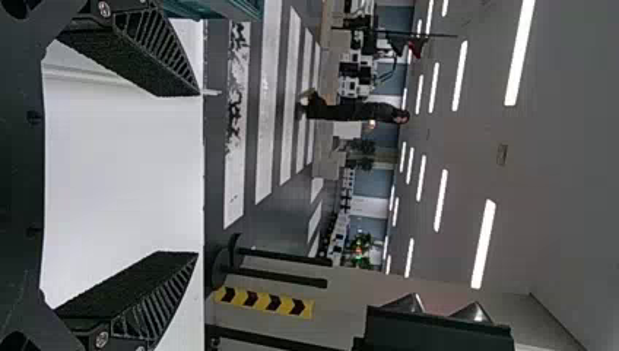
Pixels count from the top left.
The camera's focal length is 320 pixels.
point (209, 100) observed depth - 2.13 metres
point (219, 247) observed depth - 2.56 metres
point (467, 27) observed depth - 5.75 metres
